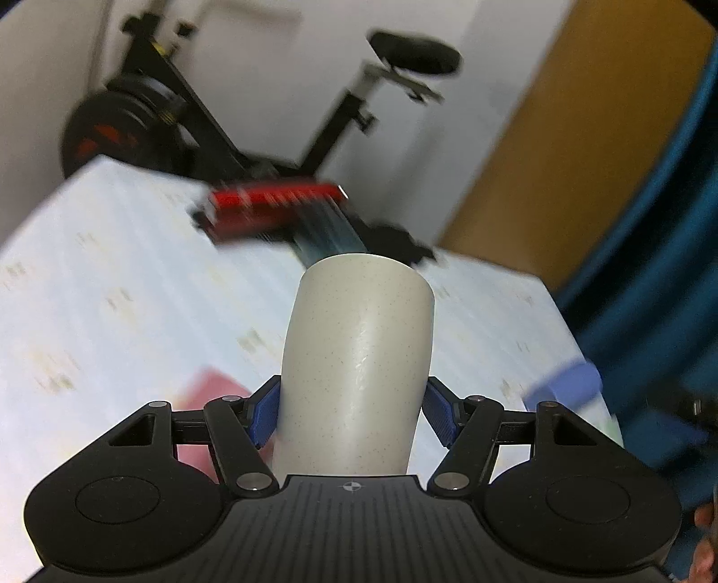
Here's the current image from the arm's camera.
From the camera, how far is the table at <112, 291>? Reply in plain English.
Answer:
Maybe 27.6 centimetres.
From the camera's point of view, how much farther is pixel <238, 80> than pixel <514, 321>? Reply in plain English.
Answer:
34.1 centimetres.
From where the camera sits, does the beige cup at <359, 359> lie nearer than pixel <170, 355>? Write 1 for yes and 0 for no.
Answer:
1
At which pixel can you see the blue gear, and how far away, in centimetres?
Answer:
I can't spot any blue gear.
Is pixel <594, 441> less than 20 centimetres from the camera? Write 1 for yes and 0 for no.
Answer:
1
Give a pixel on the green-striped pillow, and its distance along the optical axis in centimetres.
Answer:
There isn't a green-striped pillow in this view.
